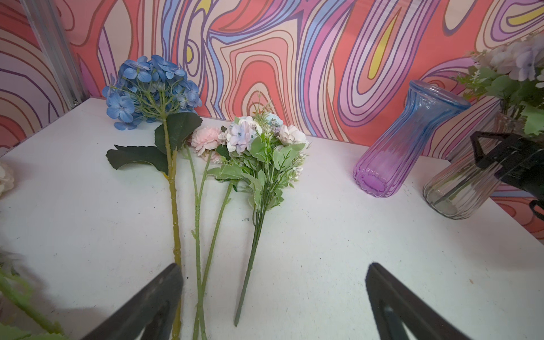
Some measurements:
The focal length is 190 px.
Is a rightward move of the blue hydrangea near column 152, row 88 required to bring it in line with the stationary gripper? Yes or no?
Yes
What 3D move in camera directions (left/right, up/down, forward/back) takes the blue hydrangea near column 152, row 88 to the position of the purple-blue vase near column 397, row 147? Use mm. Roughly is fine.
Right by 506 millimetres / down by 117 millimetres / back by 8 millimetres
